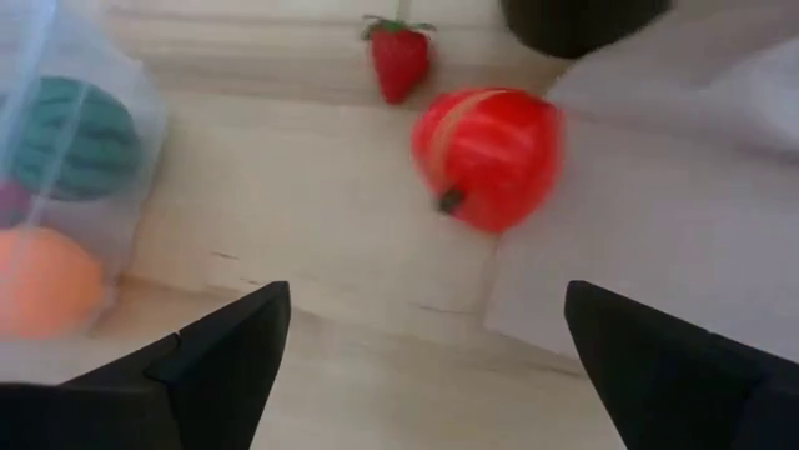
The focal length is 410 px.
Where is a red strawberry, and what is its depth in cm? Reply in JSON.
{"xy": [401, 44], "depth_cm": 19.2}
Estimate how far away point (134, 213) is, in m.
0.22
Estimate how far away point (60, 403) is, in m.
0.04
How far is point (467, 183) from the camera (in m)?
0.15
